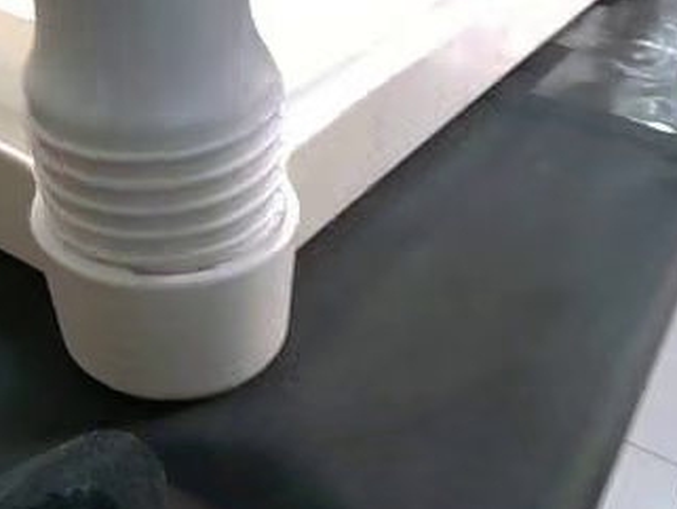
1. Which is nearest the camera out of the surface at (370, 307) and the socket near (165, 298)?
The socket near (165, 298), it seems.
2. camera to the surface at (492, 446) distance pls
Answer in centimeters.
Its depth is about 18.6 cm.
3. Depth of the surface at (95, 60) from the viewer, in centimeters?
It's about 14.6 cm away.
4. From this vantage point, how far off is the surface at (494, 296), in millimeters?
230 mm from the camera.
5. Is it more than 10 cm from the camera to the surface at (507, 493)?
Yes
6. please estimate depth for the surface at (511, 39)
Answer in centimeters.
The camera is 32.2 cm from the surface at (511, 39).
